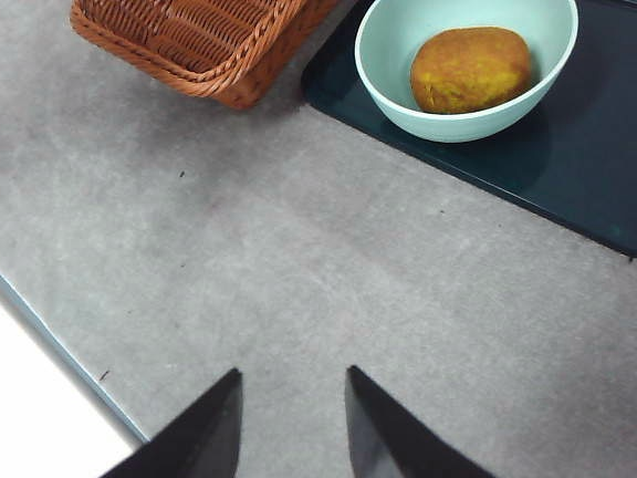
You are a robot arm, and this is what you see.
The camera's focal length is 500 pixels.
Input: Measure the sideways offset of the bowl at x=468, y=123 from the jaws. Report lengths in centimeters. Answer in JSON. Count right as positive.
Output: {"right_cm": 9.5}
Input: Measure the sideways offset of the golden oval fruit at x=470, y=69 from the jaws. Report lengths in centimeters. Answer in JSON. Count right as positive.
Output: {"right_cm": 10.1}
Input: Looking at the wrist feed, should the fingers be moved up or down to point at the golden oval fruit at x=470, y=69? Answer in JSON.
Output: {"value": "up"}
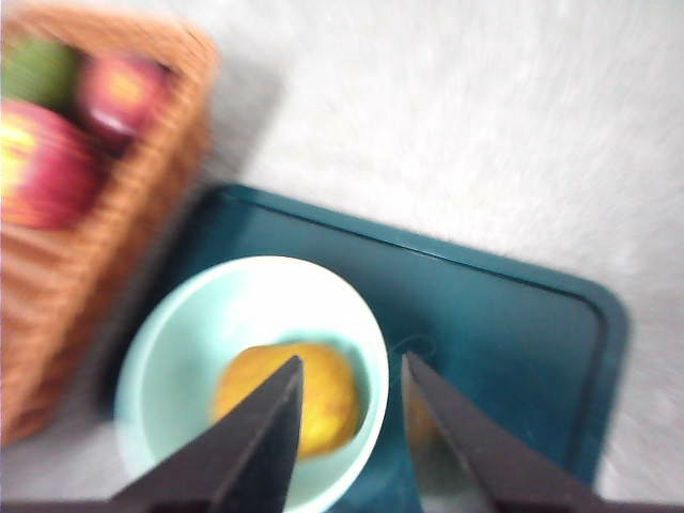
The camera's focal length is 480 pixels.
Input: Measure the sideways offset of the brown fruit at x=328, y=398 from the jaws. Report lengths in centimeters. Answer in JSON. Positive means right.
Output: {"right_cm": -1.1}
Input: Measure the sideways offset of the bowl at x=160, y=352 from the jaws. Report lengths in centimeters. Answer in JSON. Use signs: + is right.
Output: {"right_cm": -9.4}
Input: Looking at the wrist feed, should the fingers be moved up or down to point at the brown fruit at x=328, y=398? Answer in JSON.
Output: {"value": "down"}
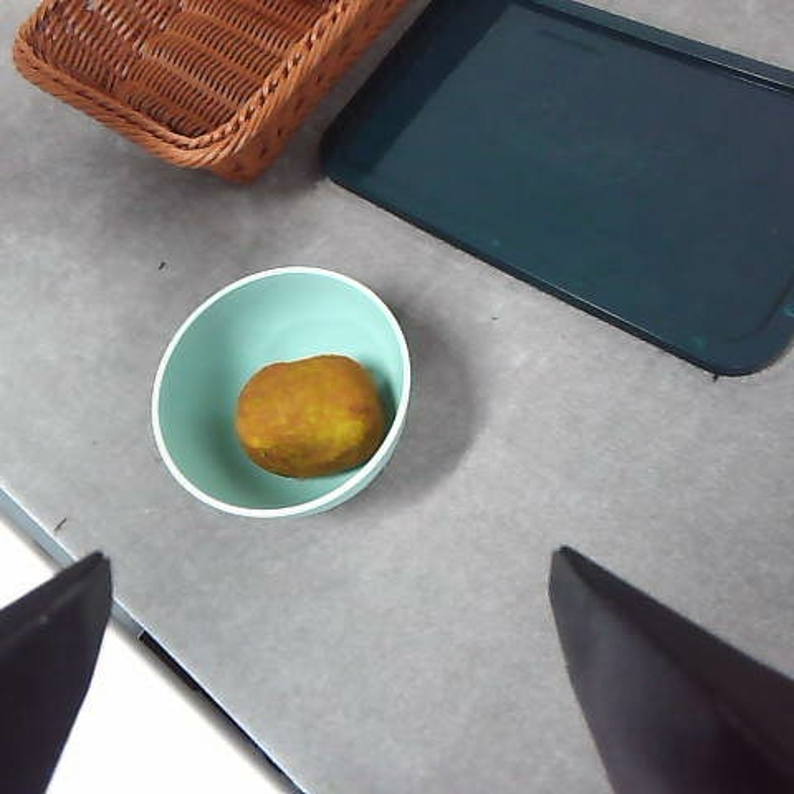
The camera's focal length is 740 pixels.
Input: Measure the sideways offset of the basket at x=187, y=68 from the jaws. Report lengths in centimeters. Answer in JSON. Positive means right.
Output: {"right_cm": -9.2}
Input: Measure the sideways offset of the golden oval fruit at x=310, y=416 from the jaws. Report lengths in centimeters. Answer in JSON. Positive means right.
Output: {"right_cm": -1.0}
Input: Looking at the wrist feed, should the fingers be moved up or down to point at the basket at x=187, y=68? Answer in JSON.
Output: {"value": "up"}
